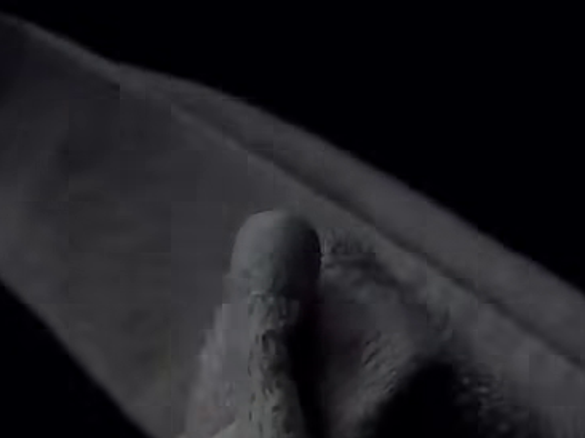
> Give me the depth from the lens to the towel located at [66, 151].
Looks like 30.6 cm.
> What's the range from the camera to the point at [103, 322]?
27.7 cm.
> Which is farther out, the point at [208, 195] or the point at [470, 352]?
The point at [208, 195] sits farther back.
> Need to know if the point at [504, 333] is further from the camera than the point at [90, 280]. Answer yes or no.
no
